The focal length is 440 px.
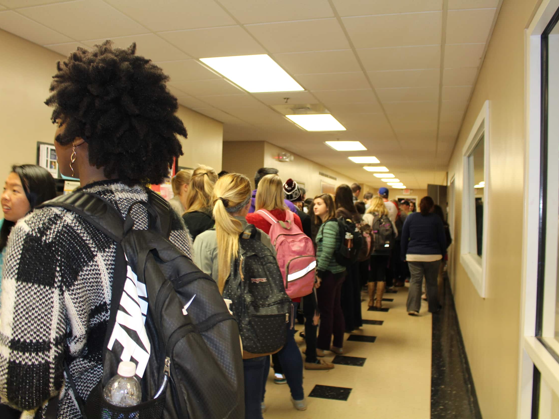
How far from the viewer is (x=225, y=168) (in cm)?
887

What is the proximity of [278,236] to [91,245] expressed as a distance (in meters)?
1.86

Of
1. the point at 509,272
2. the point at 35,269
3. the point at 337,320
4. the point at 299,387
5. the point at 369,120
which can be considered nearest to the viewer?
the point at 35,269

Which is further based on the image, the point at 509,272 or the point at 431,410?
the point at 431,410

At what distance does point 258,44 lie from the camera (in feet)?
11.2

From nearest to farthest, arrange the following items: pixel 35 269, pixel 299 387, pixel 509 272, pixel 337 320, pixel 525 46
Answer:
pixel 35 269 → pixel 525 46 → pixel 509 272 → pixel 299 387 → pixel 337 320

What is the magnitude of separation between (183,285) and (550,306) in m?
1.25

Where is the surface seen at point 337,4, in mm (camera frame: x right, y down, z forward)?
(347, -1226, 2656)

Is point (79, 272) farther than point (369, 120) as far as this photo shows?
No

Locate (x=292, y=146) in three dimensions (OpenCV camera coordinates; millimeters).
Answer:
(269, -1296, 9115)

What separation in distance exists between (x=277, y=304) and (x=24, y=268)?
1.30 metres

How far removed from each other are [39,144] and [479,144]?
147 inches

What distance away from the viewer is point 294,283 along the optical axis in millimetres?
2612

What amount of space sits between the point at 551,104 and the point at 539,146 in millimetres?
142

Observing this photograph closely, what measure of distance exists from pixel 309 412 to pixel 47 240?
7.97ft

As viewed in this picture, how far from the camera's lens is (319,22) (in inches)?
116

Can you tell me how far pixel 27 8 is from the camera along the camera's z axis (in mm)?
2833

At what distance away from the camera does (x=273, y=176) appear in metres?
2.75

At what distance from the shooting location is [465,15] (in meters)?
2.76

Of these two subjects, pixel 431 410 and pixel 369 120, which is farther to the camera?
pixel 369 120

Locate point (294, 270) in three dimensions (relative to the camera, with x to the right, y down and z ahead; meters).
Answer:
(0.09, 0.36, 2.62)

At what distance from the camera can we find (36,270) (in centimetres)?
77

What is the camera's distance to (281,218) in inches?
108
